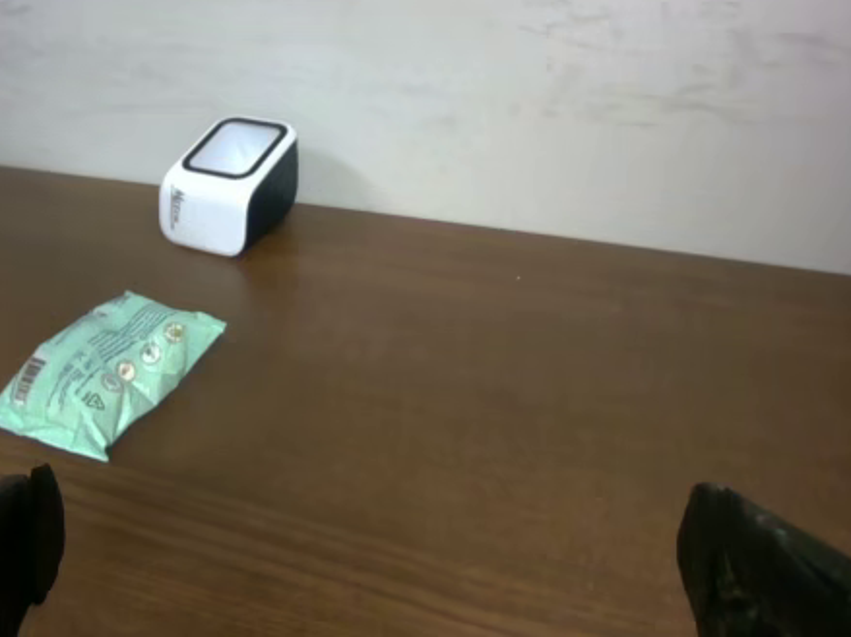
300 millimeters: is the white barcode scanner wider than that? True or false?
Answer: false
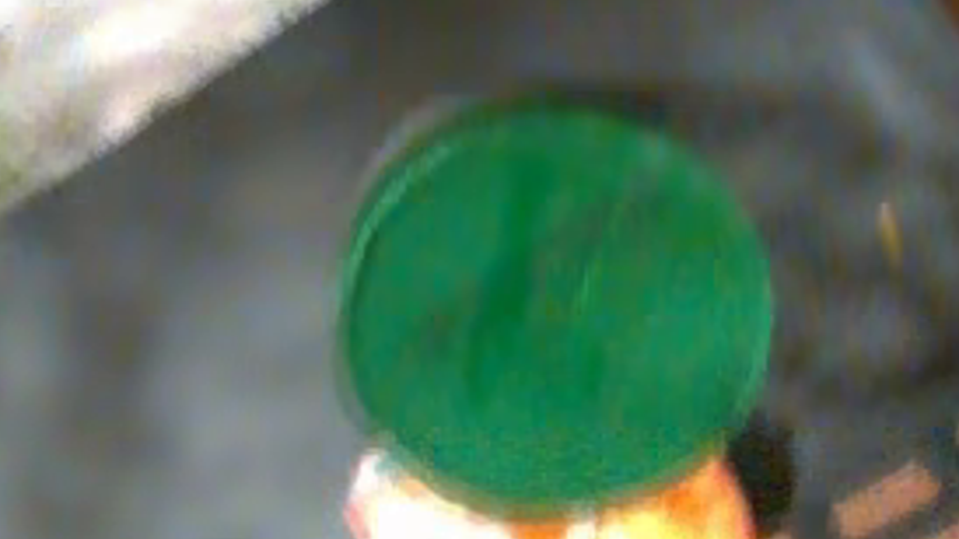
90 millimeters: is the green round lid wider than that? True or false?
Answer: false
